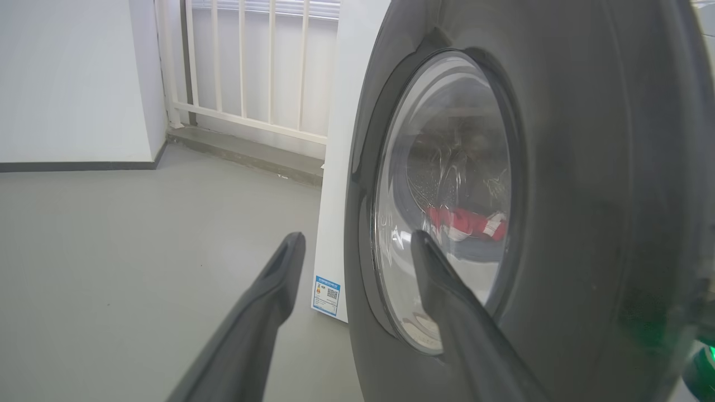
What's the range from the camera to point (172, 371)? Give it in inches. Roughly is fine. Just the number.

21

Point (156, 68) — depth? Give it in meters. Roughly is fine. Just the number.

1.27

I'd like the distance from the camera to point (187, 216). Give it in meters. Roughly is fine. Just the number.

1.03

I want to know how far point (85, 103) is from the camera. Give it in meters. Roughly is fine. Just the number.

1.09

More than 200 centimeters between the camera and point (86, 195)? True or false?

False

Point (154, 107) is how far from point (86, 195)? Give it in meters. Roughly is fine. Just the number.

0.50

